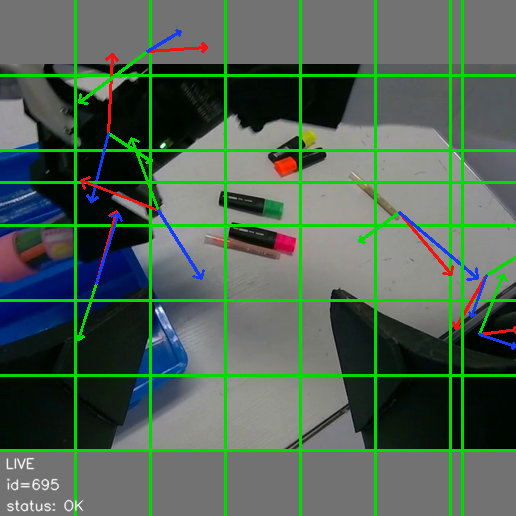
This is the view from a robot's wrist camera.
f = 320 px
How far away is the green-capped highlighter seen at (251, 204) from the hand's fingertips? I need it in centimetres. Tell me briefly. approx 37.5 centimeters
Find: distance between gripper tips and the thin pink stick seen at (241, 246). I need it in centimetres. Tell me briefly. Close to 33.8 centimeters.
